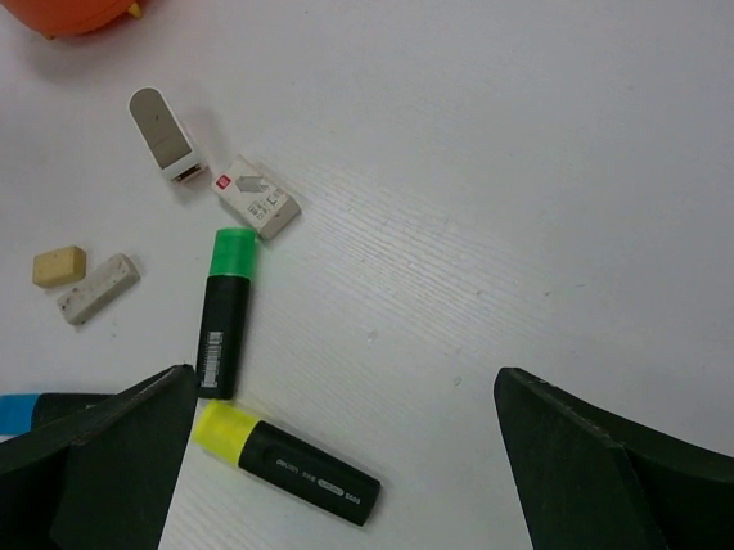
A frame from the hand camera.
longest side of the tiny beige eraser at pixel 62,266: 0.037 m
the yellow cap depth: 0.272 m
